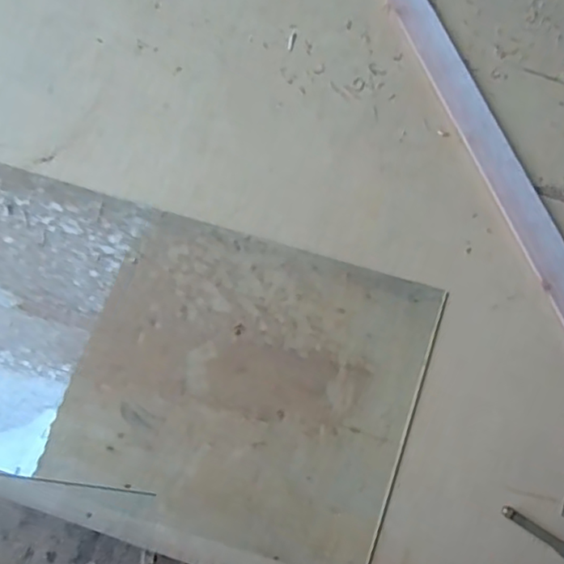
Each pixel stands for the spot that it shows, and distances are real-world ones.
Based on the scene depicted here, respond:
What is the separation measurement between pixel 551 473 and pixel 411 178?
0.336 metres

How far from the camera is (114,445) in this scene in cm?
57.1

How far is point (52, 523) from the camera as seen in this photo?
60.6 centimetres

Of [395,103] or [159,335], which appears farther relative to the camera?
[395,103]

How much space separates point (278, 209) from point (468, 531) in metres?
0.378

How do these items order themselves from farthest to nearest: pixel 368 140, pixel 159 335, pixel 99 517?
pixel 368 140 → pixel 159 335 → pixel 99 517

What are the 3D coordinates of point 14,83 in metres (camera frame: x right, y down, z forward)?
(-0.295, -0.210, 0.761)

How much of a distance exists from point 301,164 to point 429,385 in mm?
276

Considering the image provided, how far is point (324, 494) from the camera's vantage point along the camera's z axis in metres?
0.536

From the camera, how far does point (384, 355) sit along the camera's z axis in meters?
0.588

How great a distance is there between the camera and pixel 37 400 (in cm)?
59.9

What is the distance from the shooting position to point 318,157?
686 mm

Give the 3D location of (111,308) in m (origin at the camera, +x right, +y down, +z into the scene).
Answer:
(-0.168, 0.031, 0.623)

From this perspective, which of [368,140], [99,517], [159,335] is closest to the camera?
[99,517]

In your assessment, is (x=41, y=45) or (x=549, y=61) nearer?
(x=549, y=61)

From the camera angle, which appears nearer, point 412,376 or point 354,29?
point 412,376

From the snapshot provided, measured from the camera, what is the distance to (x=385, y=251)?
0.640 metres

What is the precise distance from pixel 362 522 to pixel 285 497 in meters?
0.076

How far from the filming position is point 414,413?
1.838 feet

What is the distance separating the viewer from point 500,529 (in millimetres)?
504

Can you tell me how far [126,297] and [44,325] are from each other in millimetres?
93

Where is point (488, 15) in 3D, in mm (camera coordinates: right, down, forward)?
(233, -288, 732)

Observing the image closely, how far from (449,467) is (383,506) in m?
0.073
